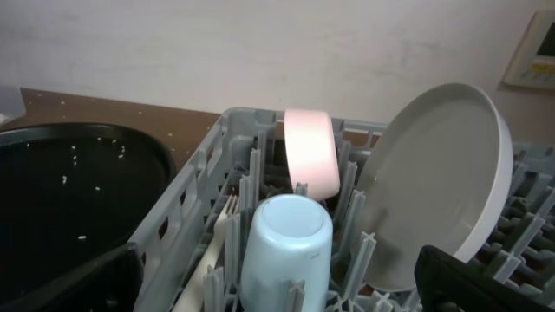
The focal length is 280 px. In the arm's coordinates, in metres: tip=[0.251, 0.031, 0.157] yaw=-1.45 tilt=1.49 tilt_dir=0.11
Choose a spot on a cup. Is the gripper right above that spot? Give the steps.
Cup: at (286, 252)
Where the gripper would land: below the picture
Error right in the picture ≈ 0.013 m
Error up in the picture ≈ 0.063 m
Picture right, in the arm's axes = (cos(yaw), sin(yaw)) = (cos(-1.45), sin(-1.45)) = (0.121, -0.993)
Picture up, in the arm's axes = (-sin(yaw), cos(yaw)) = (0.993, 0.121)
Move = error right · picture right + error up · picture up = 0.013 · (0.121, -0.993) + 0.063 · (0.993, 0.121) = (0.064, -0.005) m
Target = tip + move = (0.251, 0.031) + (0.064, -0.005) = (0.315, 0.026) m
Length of the move = √(0.064² + (-0.005)²) = 0.064 m
Lined up (within 0.02 m)? 0.064 ≥ 0.02, so no
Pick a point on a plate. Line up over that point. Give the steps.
Plate: at (442, 183)
Where the gripper would land: below the picture
Error right in the picture ≈ 0.145 m
Error up in the picture ≈ 0.129 m
Picture right, in the arm's axes = (cos(yaw), sin(yaw)) = (cos(-1.45), sin(-1.45)) = (0.121, -0.993)
Picture up, in the arm's axes = (-sin(yaw), cos(yaw)) = (0.993, 0.121)
Move = error right · picture right + error up · picture up = 0.145 · (0.121, -0.993) + 0.129 · (0.993, 0.121) = (0.146, -0.128) m
Target = tip + move = (0.251, 0.031) + (0.146, -0.128) = (0.397, -0.097) m
Length of the move = √(0.146² + (-0.128)²) = 0.194 m
Lined up before the move (within 0.02 m)? 0.194 ≥ 0.02, so no
